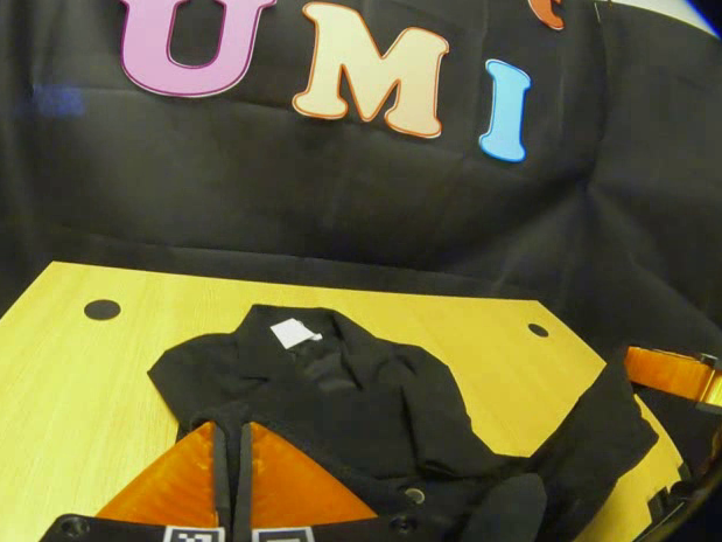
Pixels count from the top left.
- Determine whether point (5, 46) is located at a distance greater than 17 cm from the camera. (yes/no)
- Yes
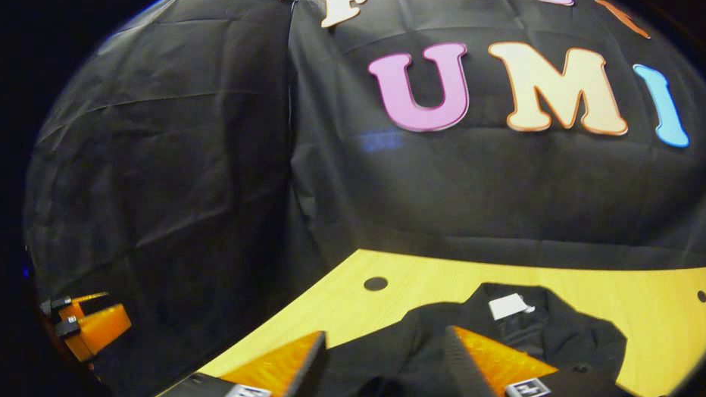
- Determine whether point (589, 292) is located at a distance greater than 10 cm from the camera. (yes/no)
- Yes
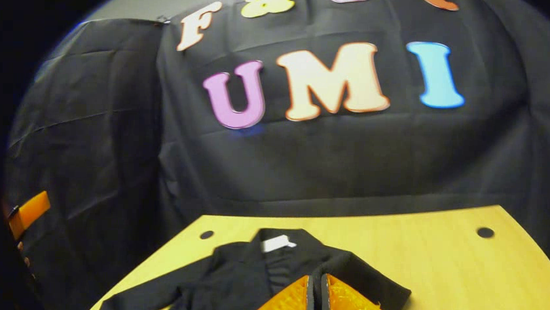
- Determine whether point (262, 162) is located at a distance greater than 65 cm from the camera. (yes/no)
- Yes
